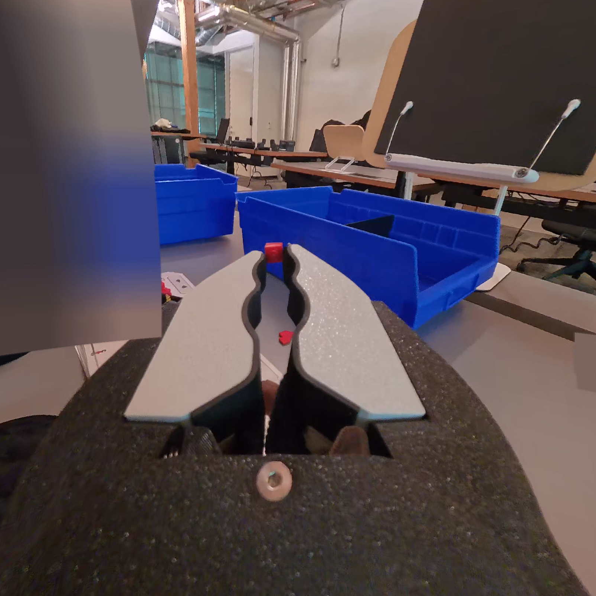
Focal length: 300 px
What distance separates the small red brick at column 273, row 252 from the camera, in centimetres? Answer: 13 centimetres
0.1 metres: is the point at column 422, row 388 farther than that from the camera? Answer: nope
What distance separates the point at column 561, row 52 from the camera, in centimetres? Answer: 36 centimetres
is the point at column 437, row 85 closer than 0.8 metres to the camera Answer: yep
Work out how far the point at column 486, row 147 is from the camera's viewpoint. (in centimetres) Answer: 42 centimetres
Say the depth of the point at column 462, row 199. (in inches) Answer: 61 inches
